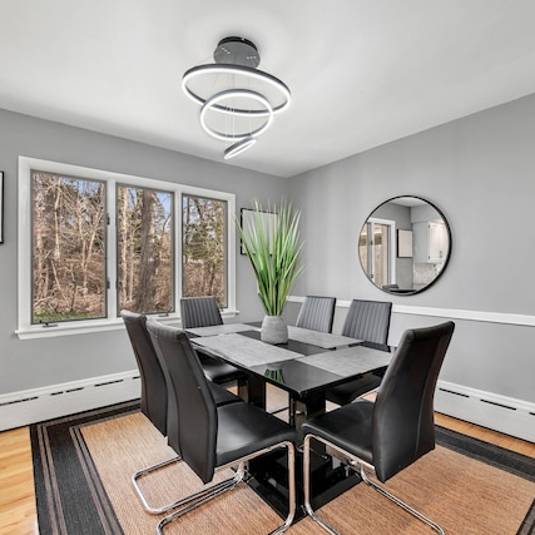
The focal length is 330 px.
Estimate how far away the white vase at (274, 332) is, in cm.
229.9
